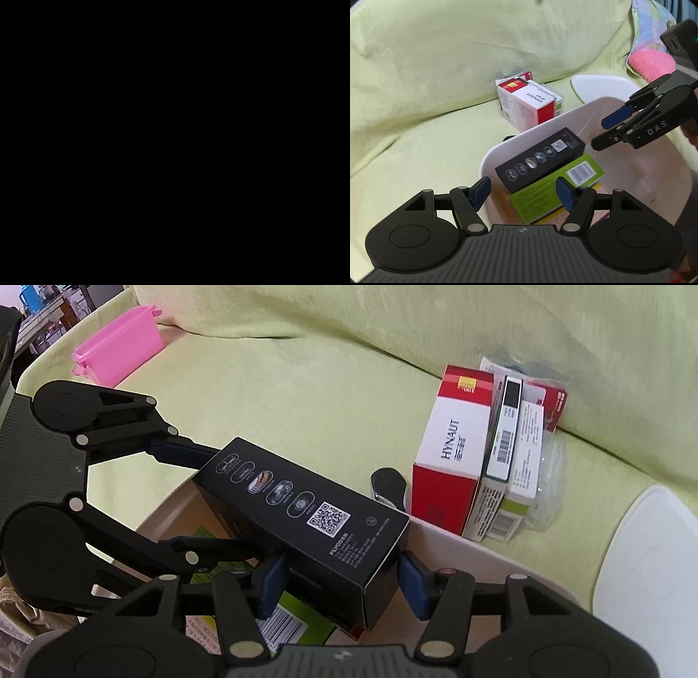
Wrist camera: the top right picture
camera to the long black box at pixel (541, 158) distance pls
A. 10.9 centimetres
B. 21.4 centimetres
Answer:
B
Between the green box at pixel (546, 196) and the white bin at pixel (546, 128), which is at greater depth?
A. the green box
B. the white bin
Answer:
B
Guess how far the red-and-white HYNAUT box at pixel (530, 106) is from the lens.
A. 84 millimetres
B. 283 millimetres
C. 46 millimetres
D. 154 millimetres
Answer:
B
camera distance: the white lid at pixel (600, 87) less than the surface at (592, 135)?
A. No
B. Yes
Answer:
A
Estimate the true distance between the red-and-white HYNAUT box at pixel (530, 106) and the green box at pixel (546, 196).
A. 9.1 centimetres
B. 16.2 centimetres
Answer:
B
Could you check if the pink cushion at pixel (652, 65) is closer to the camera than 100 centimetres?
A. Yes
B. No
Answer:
A
